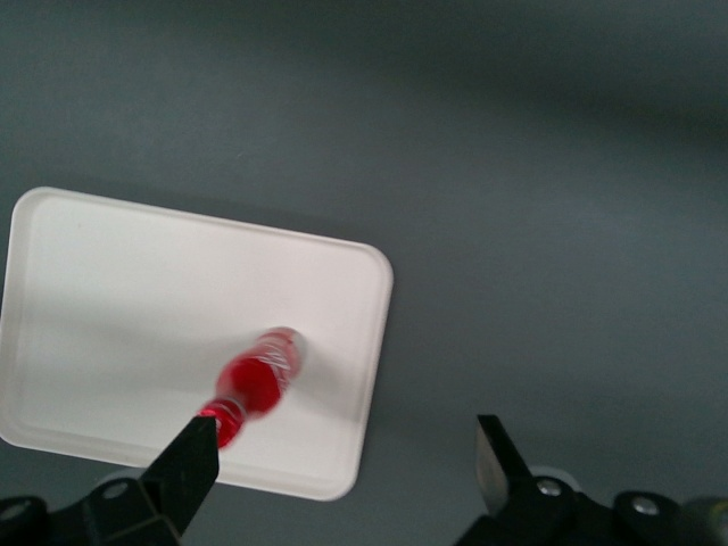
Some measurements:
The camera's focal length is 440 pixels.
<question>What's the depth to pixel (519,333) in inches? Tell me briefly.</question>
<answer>Estimated at 17.4 inches.</answer>
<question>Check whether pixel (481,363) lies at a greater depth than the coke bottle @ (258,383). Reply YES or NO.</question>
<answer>YES.</answer>
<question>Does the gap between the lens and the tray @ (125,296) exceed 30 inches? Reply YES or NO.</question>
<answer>NO.</answer>
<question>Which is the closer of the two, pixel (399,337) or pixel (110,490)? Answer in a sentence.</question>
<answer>Pixel (110,490) is in front.</answer>
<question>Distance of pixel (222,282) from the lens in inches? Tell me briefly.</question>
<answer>17.2 inches or so.</answer>
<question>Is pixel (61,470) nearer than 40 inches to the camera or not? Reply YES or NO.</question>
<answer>YES.</answer>
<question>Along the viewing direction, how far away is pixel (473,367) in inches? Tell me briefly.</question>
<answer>About 17.5 inches from the camera.</answer>
